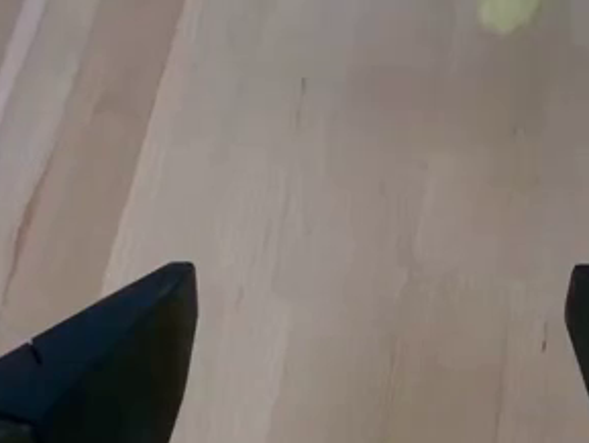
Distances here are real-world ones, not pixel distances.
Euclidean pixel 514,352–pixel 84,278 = 20.0 cm
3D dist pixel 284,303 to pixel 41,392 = 23.4 cm
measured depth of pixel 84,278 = 32.1 cm
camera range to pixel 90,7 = 35.7 cm
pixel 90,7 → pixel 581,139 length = 26.2 cm
